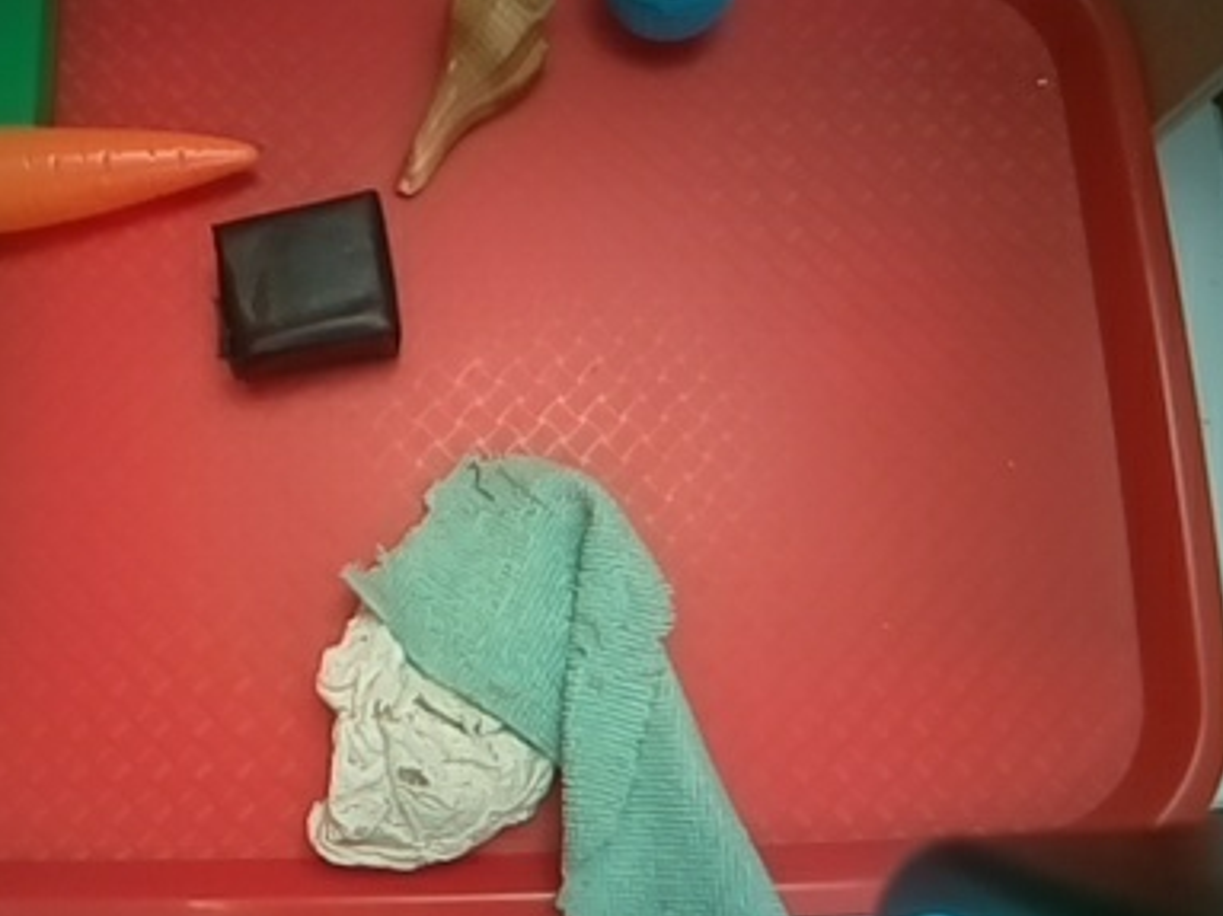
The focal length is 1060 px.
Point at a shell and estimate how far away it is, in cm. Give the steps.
Pixel: (480, 55)
Edge pixels: (445, 56), (531, 81)
Span in pixels = √((531 − 445)² + (81 − 56)²) = 90 px
True span ≈ 2.5 cm
Depth = focal length × true span / span in pixels = 1060 × 2.5 / 90 = 29.4 cm
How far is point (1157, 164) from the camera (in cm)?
29.2
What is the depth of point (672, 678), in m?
0.27
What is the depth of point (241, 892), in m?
0.26
